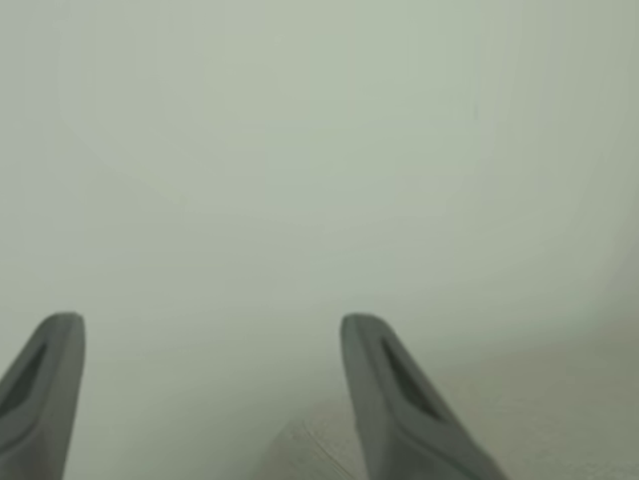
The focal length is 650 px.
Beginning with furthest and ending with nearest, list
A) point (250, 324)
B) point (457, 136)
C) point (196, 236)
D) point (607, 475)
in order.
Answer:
point (457, 136) > point (250, 324) > point (196, 236) > point (607, 475)

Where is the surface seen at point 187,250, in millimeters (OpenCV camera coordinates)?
(-151, 11, 725)

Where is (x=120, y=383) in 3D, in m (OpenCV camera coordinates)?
(-0.232, 0.168, 0.725)

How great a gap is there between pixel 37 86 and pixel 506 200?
717mm

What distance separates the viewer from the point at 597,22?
101.4 cm

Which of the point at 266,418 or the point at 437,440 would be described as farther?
the point at 266,418

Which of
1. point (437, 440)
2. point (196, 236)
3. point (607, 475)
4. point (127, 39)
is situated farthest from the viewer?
point (196, 236)

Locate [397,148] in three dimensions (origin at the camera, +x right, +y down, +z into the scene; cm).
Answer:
(9.8, -11.7, 86.7)

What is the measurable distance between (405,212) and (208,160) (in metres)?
0.322

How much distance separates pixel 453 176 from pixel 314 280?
0.837ft

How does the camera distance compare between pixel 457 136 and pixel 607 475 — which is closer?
pixel 607 475

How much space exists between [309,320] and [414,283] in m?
0.187

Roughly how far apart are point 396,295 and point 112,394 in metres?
0.438

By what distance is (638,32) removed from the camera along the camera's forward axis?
1.086 metres

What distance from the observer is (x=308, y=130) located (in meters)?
0.773

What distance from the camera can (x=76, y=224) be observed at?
2.087 ft

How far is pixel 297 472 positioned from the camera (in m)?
0.561

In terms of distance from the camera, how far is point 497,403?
618 millimetres

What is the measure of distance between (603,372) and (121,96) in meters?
0.575

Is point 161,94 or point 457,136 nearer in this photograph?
point 161,94

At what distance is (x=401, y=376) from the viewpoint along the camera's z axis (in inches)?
3.59

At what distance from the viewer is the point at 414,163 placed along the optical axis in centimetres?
89.3

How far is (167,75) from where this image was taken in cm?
64.6
